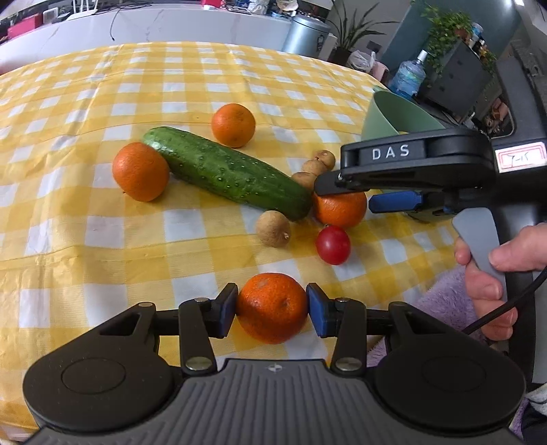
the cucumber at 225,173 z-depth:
18 centimeters
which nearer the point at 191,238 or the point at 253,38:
The point at 191,238
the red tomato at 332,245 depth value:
19 centimeters
